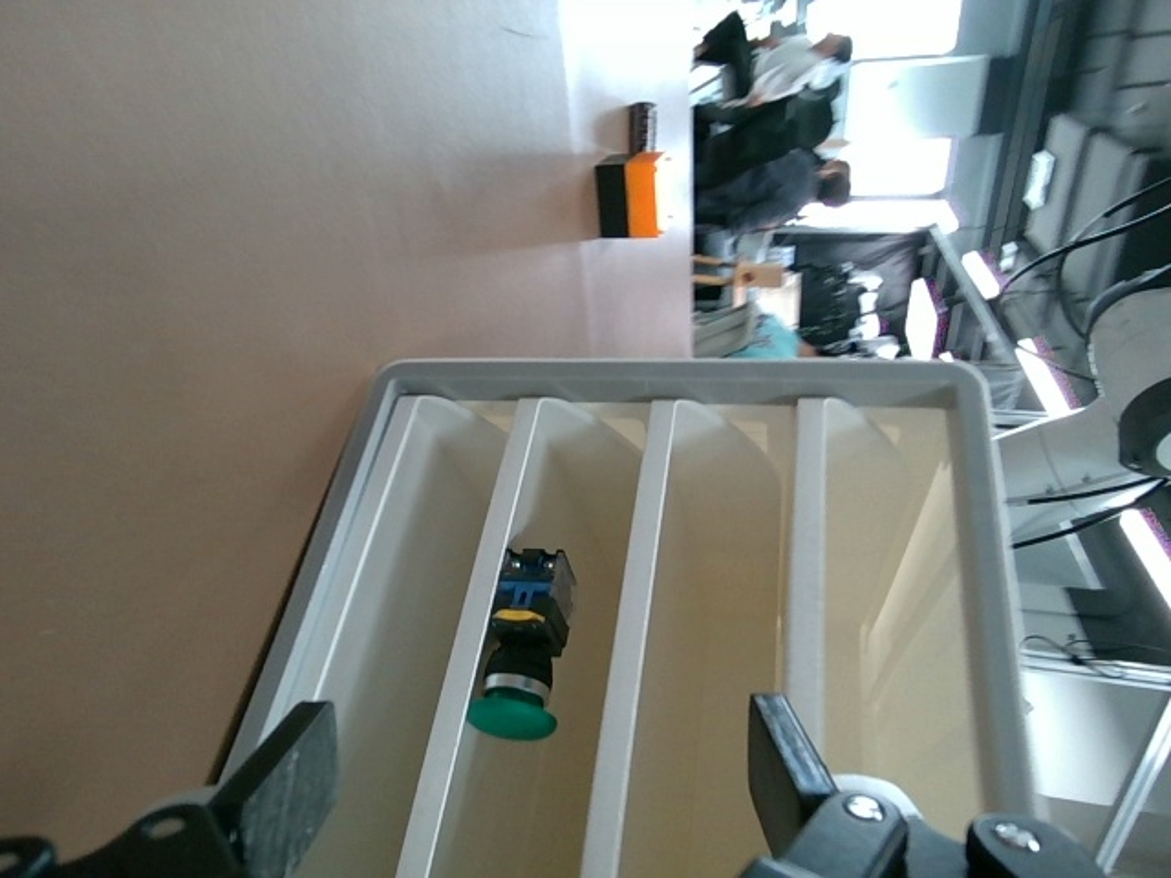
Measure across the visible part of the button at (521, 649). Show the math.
Actual span: about 8.1 cm
Edges: (508, 739), (537, 550)
Span in the image = sqrt((537 - 508)^2 + (739 - 550)^2) = 191 px
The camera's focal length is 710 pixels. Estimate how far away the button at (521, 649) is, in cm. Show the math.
Distance = focal length * actual span / span in the image = 710 * 8.1 / 191 = 30.1 cm
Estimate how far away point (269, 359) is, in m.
0.291
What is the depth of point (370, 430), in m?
0.344
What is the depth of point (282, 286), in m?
0.296
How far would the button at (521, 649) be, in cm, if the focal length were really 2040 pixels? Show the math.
Distance = focal length * actual span / span in the image = 2040 * 8.1 / 191 = 86.5 cm
